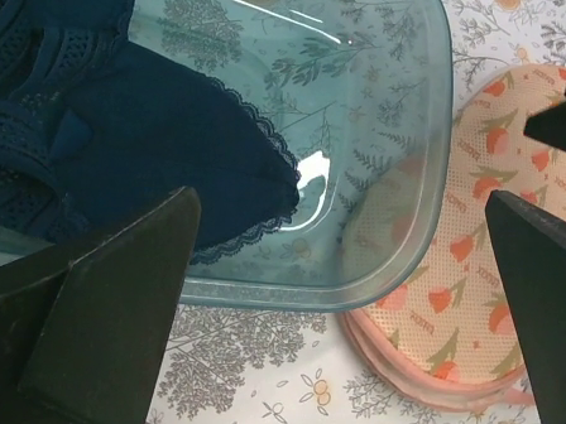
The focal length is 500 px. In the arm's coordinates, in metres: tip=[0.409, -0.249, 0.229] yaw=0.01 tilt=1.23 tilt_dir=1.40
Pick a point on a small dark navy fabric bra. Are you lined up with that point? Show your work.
Small dark navy fabric bra: pixel (80, 124)
Where the gripper would land if lowered vertically: (221, 245)
Error right in the picture ≈ -0.082 m
Error up in the picture ≈ 0.065 m
Picture right, in the arm's axes = (cos(yaw), sin(yaw)) = (cos(0.01), sin(0.01)) = (1.000, 0.010)
Picture up, in the arm's axes = (-sin(yaw), cos(yaw)) = (-0.010, 1.000)
Move = error right × picture right + error up × picture up = -0.082 × (1.000, 0.010) + 0.065 × (-0.010, 1.000) = (-0.083, 0.064) m
Goal = tip + move = (0.409, -0.249) + (-0.083, 0.064) = (0.326, -0.185) m
Length of the move = √((-0.083)² + 0.064²) = 0.105 m
Lined up (within 0.02 m)? 0.105 ≥ 0.02, so no
